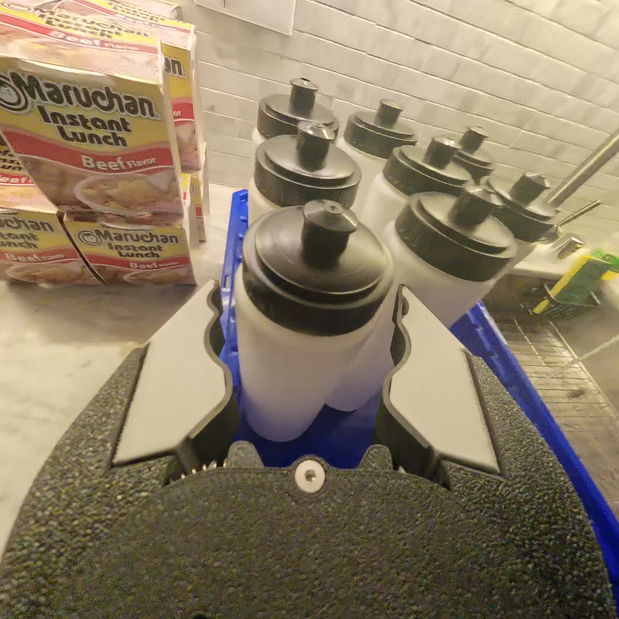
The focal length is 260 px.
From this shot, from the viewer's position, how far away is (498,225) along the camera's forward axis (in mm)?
138

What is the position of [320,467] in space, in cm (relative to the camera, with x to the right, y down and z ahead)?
(0.2, 3.3, 5.4)

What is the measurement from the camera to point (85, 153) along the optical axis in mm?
176

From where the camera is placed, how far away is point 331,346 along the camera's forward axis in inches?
4.34

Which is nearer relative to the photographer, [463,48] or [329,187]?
[329,187]

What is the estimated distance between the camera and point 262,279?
98mm

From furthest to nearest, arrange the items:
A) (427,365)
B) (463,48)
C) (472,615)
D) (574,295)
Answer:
(574,295), (463,48), (427,365), (472,615)

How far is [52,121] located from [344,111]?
38.0cm

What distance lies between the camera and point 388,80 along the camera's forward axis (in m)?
0.380

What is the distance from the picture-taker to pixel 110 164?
0.610 feet

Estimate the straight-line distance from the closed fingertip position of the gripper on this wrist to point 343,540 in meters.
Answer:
0.121

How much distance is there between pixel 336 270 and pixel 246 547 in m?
0.083

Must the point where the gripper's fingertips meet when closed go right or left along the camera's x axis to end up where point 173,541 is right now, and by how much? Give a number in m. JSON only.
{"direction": "left", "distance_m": 0.023}

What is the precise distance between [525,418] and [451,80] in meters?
0.512

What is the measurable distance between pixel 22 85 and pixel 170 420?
210 millimetres

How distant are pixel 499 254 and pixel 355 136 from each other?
0.162 meters

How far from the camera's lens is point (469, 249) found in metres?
0.120

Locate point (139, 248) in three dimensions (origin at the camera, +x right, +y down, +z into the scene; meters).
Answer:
(-0.165, -0.059, 0.252)

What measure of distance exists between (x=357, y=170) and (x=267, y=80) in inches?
12.98

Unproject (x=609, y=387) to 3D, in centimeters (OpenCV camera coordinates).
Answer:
(69.9, 18.2, 60.5)

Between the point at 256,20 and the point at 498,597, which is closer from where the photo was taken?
the point at 498,597

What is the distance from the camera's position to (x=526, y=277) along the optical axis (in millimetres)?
587

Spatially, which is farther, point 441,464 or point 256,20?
point 256,20

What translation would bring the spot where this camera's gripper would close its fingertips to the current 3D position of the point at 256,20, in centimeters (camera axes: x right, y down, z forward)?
(-6.5, -34.0, 16.6)

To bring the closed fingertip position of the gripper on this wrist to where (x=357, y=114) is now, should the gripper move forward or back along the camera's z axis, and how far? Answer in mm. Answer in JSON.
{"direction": "forward", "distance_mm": 72}

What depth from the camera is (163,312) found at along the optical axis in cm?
30.3

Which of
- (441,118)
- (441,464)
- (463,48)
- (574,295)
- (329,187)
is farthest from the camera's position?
(574,295)
